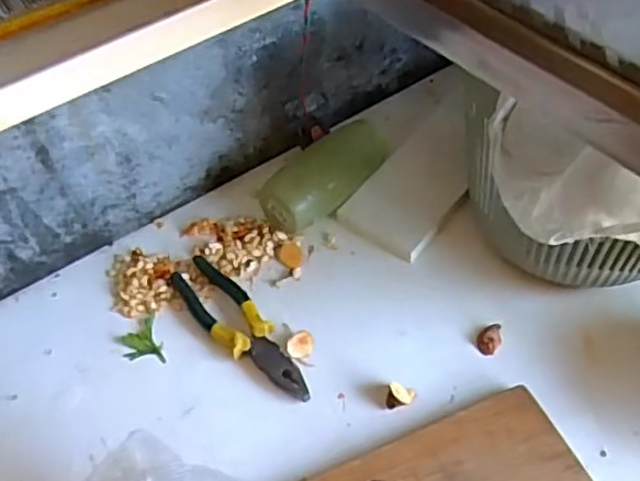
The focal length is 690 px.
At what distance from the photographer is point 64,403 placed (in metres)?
0.654

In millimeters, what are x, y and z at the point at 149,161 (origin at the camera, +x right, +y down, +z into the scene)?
(-181, -84, 731)

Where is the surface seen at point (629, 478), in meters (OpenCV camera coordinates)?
(0.258, 0.198, 0.579)

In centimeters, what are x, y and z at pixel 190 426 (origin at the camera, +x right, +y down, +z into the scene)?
(-11.9, 17.0, 63.1)

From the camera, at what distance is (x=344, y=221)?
758mm

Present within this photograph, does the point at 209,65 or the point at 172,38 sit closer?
the point at 172,38

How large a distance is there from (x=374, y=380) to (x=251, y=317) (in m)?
0.134

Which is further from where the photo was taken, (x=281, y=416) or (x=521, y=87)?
(x=281, y=416)

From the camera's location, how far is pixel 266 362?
656mm

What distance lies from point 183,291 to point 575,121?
0.526 metres

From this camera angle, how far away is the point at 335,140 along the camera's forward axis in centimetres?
76.9

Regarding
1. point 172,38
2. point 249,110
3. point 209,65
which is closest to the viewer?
point 172,38

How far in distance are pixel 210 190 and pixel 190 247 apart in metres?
0.086

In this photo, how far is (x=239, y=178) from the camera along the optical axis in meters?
0.822

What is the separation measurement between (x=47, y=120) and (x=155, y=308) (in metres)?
0.214

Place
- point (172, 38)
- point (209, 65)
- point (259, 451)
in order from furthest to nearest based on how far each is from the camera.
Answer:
point (209, 65) → point (259, 451) → point (172, 38)

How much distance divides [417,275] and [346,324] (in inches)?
3.55

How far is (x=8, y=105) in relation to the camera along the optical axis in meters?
0.278

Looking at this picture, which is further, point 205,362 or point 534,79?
point 205,362

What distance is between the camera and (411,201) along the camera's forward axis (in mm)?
794

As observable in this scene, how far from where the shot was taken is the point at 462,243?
0.719 m

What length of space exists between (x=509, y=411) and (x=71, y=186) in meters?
0.471

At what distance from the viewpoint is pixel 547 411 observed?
61.1cm
